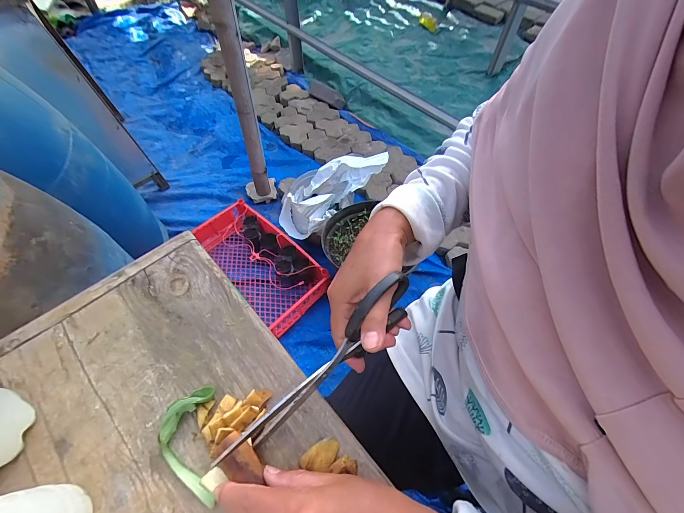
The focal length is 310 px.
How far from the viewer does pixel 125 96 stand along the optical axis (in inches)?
75.29

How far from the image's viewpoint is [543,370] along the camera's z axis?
0.665 ft

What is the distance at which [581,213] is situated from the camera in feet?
0.581

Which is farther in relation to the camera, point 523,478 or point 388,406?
point 388,406

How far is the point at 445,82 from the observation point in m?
1.895

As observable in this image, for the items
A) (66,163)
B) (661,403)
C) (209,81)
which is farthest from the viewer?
(209,81)

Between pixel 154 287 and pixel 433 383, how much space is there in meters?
0.339

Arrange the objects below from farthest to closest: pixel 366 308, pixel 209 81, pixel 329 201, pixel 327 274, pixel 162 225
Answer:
pixel 209 81 > pixel 162 225 > pixel 329 201 > pixel 327 274 > pixel 366 308

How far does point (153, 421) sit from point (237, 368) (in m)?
0.079

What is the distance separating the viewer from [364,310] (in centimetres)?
23.9

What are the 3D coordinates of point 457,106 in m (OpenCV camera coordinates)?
(0.650, -0.848, 1.732)

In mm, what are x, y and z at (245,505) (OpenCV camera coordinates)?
(-61, 158, 194)

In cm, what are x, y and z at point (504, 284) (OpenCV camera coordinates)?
(11.8, 2.1, 22.4)

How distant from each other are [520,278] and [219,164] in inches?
63.73

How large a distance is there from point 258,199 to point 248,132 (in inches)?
12.72

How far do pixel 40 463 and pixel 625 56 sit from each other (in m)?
0.478

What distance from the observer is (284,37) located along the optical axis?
2.272 metres

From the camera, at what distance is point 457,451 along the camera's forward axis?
33.8cm

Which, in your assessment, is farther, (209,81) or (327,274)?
(209,81)

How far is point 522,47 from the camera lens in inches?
81.59

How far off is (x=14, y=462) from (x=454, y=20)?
3.001 m

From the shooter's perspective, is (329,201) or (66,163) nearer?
(66,163)

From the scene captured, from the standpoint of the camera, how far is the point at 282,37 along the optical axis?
2265 mm
